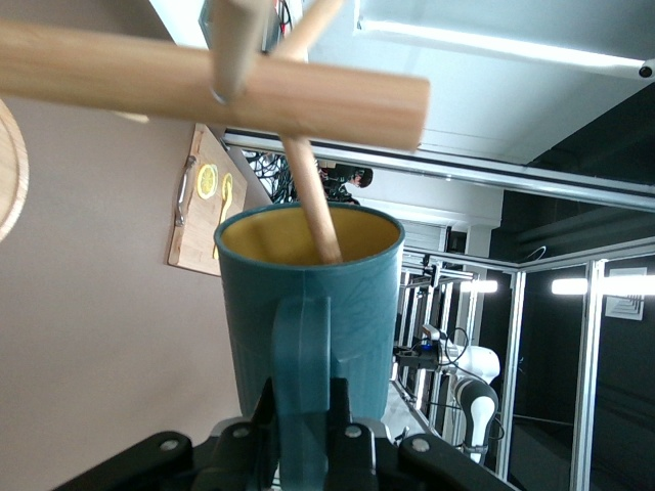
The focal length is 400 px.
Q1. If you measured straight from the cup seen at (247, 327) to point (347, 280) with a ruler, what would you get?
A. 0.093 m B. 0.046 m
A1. B.

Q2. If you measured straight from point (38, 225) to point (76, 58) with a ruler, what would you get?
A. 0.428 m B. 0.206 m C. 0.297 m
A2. C.

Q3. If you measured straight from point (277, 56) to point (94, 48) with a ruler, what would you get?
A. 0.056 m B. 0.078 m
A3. A.

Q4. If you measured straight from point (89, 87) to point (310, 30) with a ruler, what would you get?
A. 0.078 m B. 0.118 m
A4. A.

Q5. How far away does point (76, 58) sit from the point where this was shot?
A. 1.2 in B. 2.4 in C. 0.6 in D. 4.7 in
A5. D.

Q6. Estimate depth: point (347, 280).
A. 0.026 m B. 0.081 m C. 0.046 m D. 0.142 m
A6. D.

